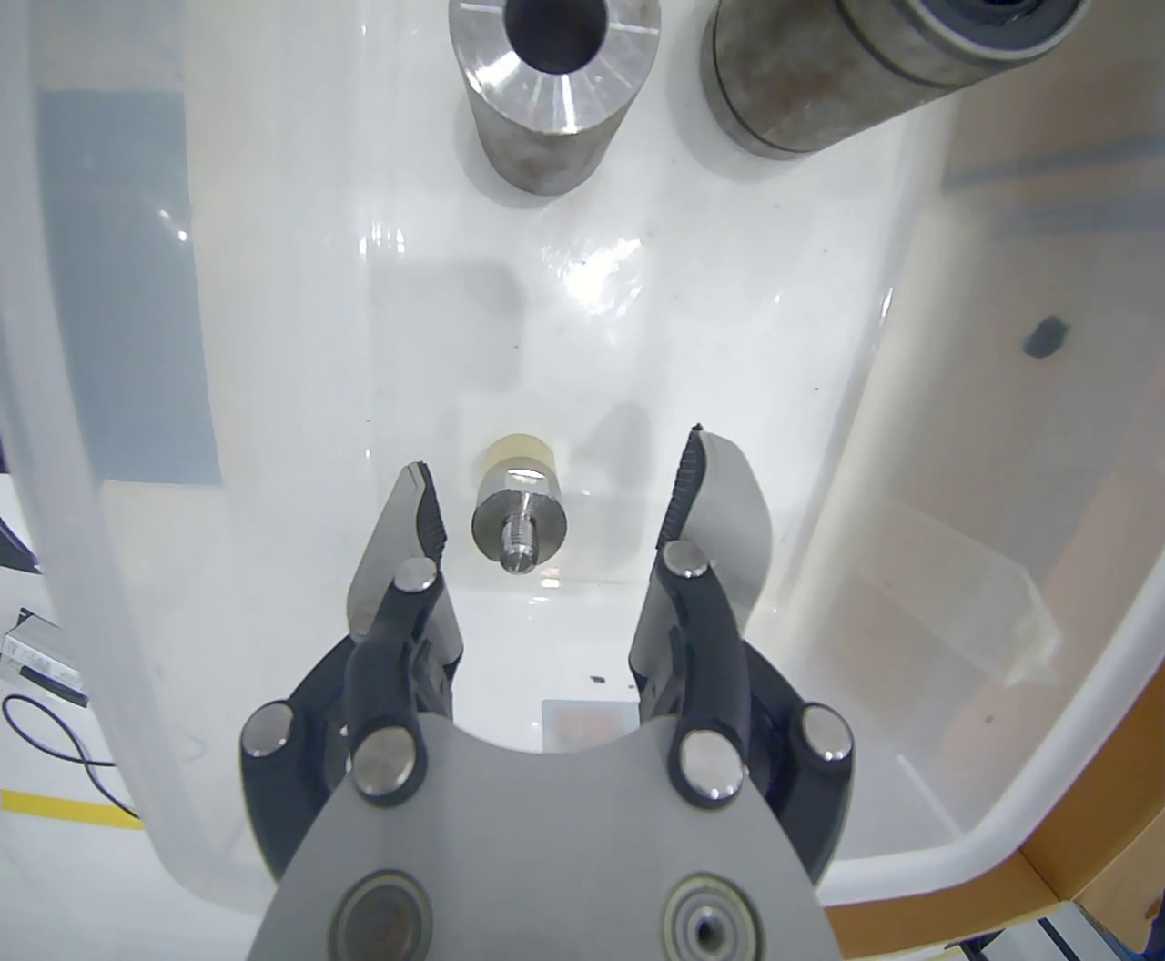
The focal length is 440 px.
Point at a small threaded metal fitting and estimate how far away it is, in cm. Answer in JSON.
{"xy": [518, 526], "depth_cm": 11.0}
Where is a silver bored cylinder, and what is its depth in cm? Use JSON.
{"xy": [550, 82], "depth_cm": 7.5}
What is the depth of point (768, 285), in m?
0.139
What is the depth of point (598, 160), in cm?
11.4
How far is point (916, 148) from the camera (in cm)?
12.5
